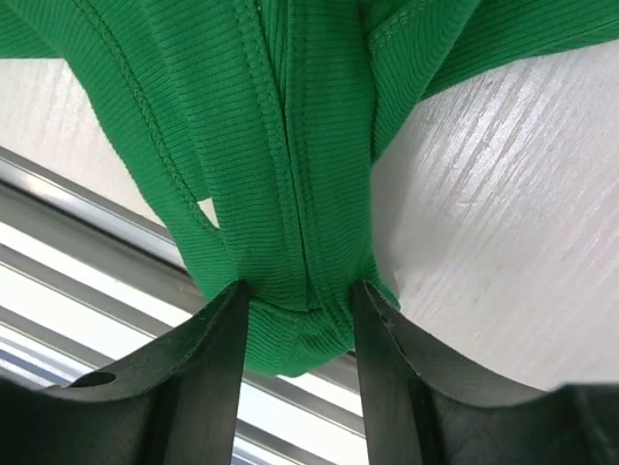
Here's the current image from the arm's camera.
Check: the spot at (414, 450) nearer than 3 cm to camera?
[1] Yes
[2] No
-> [2] No
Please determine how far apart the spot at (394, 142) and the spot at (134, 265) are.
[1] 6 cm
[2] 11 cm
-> [2] 11 cm
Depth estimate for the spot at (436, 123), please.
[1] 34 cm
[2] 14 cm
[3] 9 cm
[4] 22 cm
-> [2] 14 cm
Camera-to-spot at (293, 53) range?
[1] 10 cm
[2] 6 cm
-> [1] 10 cm
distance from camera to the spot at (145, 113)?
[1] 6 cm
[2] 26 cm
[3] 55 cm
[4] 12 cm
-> [4] 12 cm
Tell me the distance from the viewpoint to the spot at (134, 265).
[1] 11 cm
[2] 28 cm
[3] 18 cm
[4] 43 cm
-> [3] 18 cm
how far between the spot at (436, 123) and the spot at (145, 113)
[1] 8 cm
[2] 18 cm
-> [1] 8 cm
